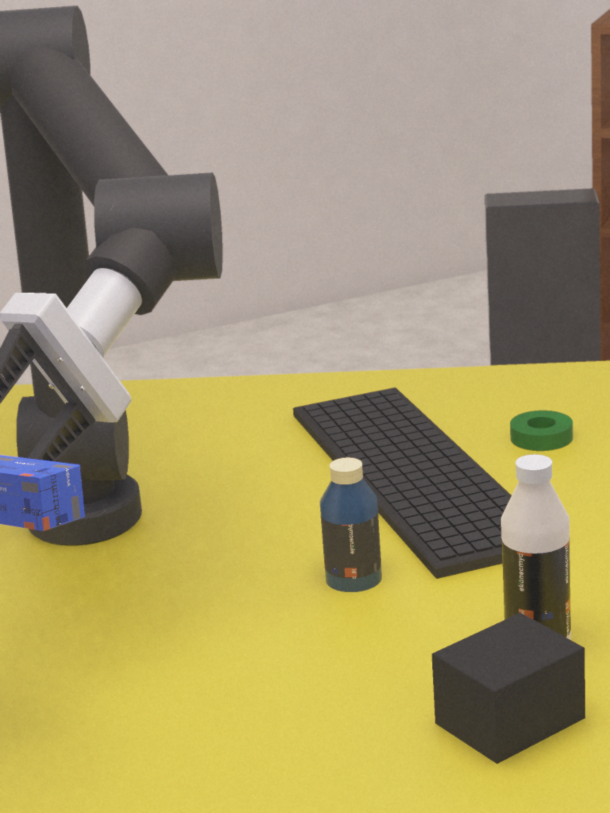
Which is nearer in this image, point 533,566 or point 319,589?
point 533,566

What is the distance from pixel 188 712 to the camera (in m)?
1.420

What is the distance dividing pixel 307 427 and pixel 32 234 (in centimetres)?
43.7

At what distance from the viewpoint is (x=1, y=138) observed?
14.055 ft

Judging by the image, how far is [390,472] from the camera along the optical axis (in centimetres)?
178.5

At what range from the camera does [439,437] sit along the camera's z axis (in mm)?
1858

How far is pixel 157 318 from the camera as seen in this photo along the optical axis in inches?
181.79

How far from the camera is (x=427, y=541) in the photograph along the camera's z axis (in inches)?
64.40

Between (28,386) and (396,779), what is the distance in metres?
0.977

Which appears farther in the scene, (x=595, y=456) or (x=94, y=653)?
(x=595, y=456)

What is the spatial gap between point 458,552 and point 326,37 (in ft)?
10.281

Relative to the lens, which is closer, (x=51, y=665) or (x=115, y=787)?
(x=115, y=787)

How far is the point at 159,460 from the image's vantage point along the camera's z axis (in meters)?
1.898

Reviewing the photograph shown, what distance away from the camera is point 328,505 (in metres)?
1.564

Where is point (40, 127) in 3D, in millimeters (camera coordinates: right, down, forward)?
(-243, -257, 1555)

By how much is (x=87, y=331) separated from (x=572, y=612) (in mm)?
507

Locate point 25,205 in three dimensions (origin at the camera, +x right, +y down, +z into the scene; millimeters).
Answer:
(-271, -195, 1634)

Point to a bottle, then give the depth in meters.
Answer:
[350, 529], 1.562 meters
